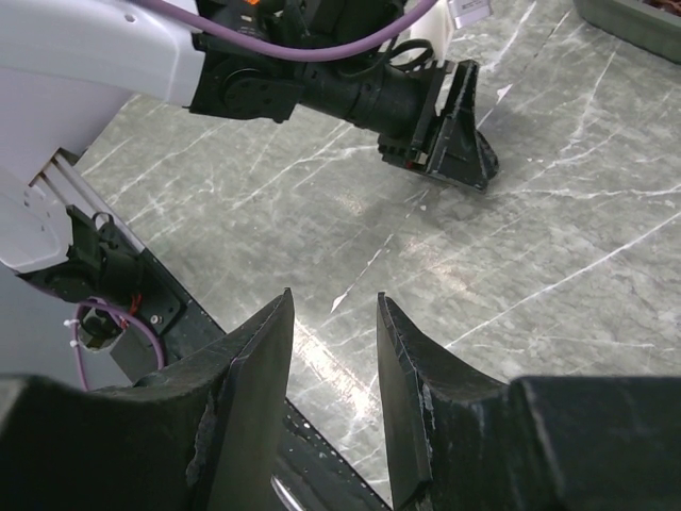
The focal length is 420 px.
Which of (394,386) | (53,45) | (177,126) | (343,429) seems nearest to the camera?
(394,386)

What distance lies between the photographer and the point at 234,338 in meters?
0.102

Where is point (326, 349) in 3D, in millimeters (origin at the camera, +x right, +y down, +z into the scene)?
(-24, 104, 453)

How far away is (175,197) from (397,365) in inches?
22.11

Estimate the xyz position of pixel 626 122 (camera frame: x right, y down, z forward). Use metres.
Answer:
(0.282, -0.132, 0.421)

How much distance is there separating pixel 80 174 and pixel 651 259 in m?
0.769

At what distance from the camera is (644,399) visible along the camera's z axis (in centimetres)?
3.3

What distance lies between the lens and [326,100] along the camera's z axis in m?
0.335

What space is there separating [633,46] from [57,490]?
573 millimetres

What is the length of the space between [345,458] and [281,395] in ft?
1.090

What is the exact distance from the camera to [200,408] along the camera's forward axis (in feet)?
0.201

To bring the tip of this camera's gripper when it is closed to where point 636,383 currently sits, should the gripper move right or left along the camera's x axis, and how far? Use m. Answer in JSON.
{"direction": "right", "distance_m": 0.029}

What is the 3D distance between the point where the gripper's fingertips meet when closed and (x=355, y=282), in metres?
0.315

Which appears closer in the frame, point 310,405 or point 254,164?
point 310,405

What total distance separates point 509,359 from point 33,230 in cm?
45.6

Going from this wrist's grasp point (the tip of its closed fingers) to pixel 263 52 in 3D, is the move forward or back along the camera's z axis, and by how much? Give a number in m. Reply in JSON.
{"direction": "forward", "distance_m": 0.127}

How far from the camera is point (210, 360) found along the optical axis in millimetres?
87

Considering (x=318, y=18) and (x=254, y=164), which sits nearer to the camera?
(x=318, y=18)

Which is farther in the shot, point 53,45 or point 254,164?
point 254,164

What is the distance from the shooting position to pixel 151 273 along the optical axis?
1.789 ft

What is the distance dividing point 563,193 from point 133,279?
0.510m

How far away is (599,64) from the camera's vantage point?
0.446 m

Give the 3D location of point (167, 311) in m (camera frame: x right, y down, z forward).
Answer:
(-0.226, 0.073, 0.521)

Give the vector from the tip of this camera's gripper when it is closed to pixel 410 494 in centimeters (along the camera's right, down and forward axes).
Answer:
(1.7, 2.6, -7.3)

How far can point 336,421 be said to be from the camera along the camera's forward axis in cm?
42.8

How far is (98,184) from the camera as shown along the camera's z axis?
63.8cm

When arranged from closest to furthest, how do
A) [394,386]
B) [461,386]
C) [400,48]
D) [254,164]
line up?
[461,386], [394,386], [400,48], [254,164]
